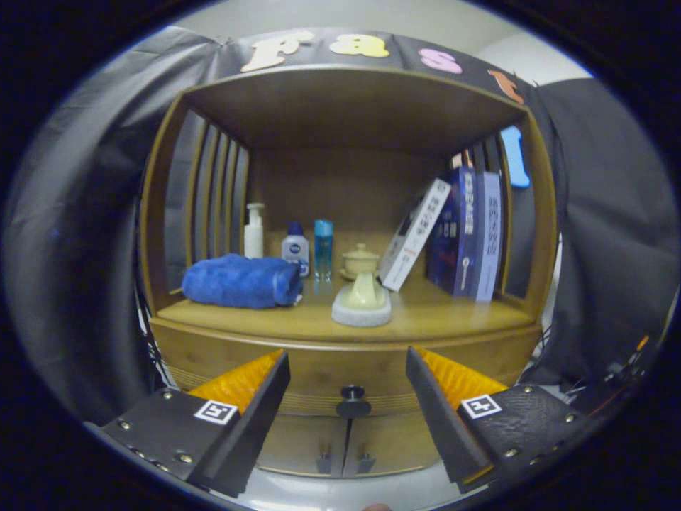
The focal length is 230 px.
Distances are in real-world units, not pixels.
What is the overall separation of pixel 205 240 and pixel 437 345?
0.404 m

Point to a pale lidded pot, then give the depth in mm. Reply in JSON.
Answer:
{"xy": [359, 262], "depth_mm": 470}

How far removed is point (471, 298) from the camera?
0.358 metres

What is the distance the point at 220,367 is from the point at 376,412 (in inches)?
7.99

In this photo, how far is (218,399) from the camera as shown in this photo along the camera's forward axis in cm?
7.4

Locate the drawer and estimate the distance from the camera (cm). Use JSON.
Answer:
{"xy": [342, 376], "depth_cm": 21.9}

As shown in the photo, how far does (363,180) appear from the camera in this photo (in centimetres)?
56.0

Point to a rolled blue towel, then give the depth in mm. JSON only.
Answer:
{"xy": [242, 281], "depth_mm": 286}

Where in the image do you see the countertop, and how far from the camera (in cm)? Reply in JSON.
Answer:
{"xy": [442, 316], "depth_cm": 28.6}

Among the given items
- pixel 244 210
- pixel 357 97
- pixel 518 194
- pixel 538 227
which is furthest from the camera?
pixel 518 194

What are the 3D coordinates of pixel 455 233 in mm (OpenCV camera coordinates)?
(205, -48, 378)

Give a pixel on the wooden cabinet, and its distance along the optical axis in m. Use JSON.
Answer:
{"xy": [527, 234], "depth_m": 0.633}

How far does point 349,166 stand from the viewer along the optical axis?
0.555m

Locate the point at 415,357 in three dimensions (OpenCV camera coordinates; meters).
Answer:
(0.045, 0.071, 0.123)

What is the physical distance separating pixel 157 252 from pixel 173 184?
0.471 m

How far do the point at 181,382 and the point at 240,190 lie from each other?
19.35 inches

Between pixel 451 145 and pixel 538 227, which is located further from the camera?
pixel 451 145

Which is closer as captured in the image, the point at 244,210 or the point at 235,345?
the point at 235,345

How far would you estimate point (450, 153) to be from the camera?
0.494 meters

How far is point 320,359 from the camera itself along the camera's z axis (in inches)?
8.59

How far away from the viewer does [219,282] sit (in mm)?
282

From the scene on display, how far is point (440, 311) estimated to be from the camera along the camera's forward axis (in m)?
0.306
